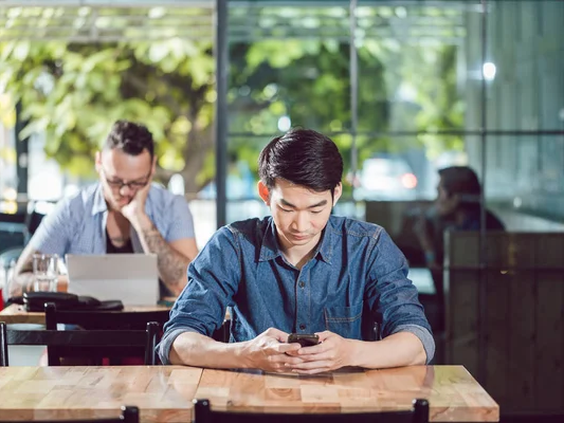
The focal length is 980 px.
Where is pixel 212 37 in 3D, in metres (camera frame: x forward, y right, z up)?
(9.80, -0.70, 1.74)

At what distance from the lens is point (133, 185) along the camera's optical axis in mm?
4216

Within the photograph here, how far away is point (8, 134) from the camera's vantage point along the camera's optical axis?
13.7 metres

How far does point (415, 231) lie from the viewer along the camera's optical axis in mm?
5292

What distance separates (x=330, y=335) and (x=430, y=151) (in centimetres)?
320

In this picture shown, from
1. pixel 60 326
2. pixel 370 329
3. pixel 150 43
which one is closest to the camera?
pixel 370 329

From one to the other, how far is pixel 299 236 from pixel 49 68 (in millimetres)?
8999

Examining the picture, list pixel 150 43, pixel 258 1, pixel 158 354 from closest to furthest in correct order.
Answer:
pixel 158 354 → pixel 258 1 → pixel 150 43

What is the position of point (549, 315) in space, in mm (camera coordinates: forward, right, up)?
(5252, 1438, -560)

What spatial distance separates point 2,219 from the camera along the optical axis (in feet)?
25.0

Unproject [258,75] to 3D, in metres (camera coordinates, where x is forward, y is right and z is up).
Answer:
(5.32, -0.13, 0.74)

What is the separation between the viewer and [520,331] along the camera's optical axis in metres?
5.26

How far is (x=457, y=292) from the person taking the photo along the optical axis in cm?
527

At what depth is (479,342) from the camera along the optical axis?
5.28m

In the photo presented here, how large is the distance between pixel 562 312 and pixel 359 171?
1325mm

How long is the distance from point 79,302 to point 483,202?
249cm

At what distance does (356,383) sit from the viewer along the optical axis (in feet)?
7.22

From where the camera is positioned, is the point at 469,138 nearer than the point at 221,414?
No

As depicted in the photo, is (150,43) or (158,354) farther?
(150,43)

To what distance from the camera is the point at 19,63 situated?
10.5 meters

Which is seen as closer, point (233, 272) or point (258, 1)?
point (233, 272)

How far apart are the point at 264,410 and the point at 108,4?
23.7 ft

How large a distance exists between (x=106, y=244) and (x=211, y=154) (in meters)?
7.88
